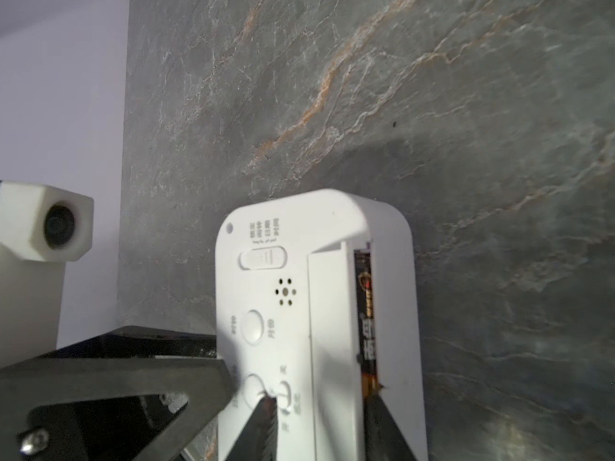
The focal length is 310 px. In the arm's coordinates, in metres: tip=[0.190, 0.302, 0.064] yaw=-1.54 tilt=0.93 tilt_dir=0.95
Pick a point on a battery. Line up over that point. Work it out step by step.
Battery: at (366, 315)
Going straight down, the gripper lands at: (332, 411)
Offset right in the image ≈ 0.006 m
Offset up in the image ≈ 0.028 m
Image right, in the arm's axes = (cos(yaw), sin(yaw)) = (cos(-1.54), sin(-1.54)) = (0.031, -1.000)
Image up, in the arm's axes = (-sin(yaw), cos(yaw)) = (1.000, 0.031)
Move = offset right × image right + offset up × image up = 0.006 × (0.031, -1.000) + 0.028 × (1.000, 0.031) = (0.028, -0.005) m
New position = tip + move = (0.190, 0.302) + (0.028, -0.005) = (0.218, 0.297) m
Distance to move = √(0.028² + (-0.005)²) = 0.028 m
Already lined up (within 0.02 m)? 0.028 ≥ 0.02, so no
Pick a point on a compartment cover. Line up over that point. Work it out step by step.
Compartment cover: at (330, 330)
Going straight down, the gripper lands at: (332, 411)
Offset right in the image ≈ -0.002 m
Offset up in the image ≈ 0.023 m
Image right, in the arm's axes = (cos(yaw), sin(yaw)) = (cos(-1.54), sin(-1.54)) = (0.031, -1.000)
Image up, in the arm's axes = (-sin(yaw), cos(yaw)) = (1.000, 0.031)
Move = offset right × image right + offset up × image up = -0.002 × (0.031, -1.000) + 0.023 × (1.000, 0.031) = (0.023, 0.003) m
New position = tip + move = (0.190, 0.302) + (0.023, 0.003) = (0.213, 0.305) m
Distance to move = √(0.023² + 0.003²) = 0.023 m
Already lined up (within 0.02 m)? 0.023 ≥ 0.02, so no
